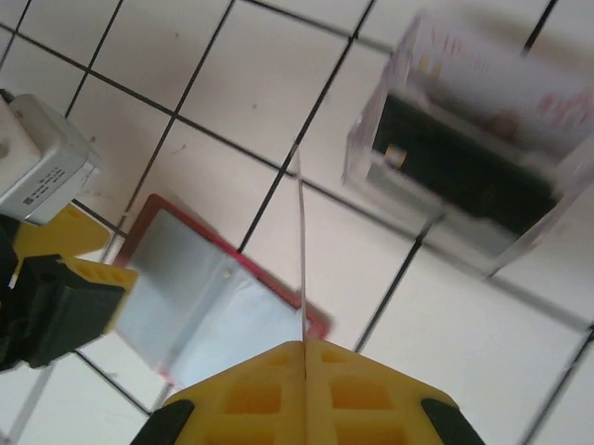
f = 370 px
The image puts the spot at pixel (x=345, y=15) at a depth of 245 mm.
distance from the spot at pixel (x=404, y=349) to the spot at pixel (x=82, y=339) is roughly 184 mm
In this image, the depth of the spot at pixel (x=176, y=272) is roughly 256 mm.
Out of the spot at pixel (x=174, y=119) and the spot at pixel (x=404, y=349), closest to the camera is the spot at pixel (x=404, y=349).
